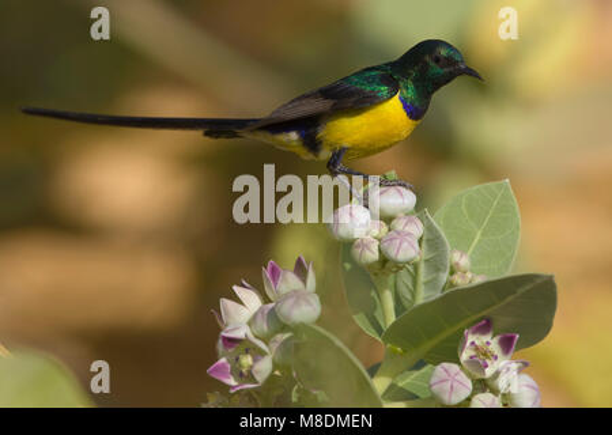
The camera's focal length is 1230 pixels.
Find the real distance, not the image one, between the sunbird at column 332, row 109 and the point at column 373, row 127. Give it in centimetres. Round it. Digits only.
2
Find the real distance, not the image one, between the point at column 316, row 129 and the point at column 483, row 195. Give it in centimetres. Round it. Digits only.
10
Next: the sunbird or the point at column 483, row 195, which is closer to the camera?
point at column 483, row 195
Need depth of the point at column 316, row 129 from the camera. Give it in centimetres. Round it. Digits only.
46
